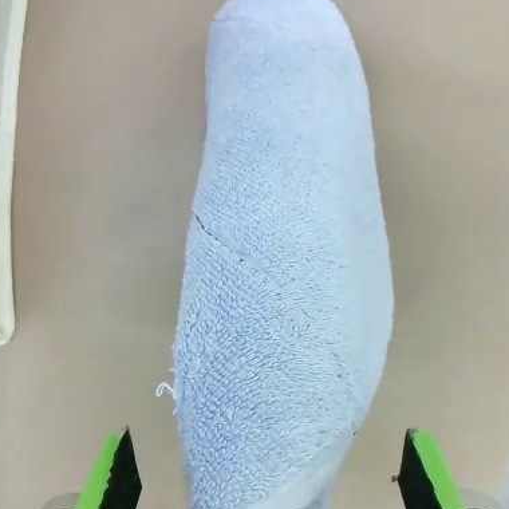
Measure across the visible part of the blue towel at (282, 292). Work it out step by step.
Real size ≈ 6.5 cm
Opposite edges: (184, 282), (392, 305)
Size in pixels = √((392 - 184)² + (305 - 282)²) = 209 px
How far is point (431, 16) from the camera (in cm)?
21.0
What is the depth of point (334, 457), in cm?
11.4
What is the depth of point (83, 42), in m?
0.227
